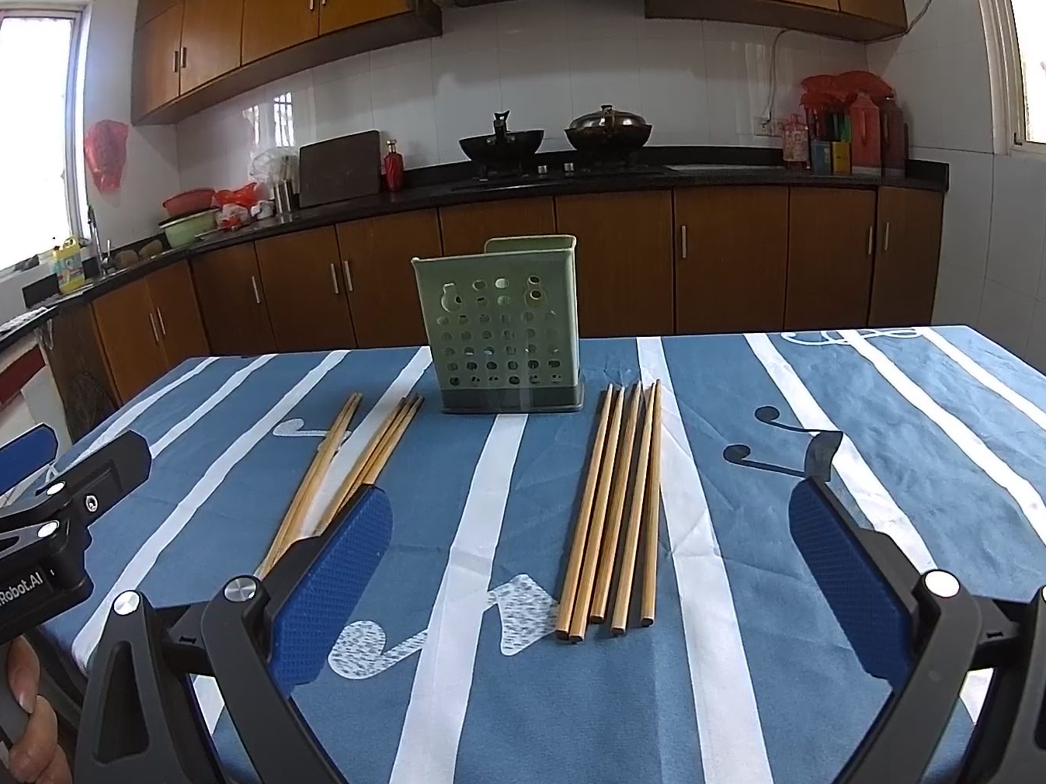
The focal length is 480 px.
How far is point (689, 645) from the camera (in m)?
0.201
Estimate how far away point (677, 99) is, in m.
1.887
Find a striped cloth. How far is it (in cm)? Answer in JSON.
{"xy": [702, 731], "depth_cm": 15.5}
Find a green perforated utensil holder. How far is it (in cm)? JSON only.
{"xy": [499, 310], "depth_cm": 38.9}
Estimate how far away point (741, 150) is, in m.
1.977
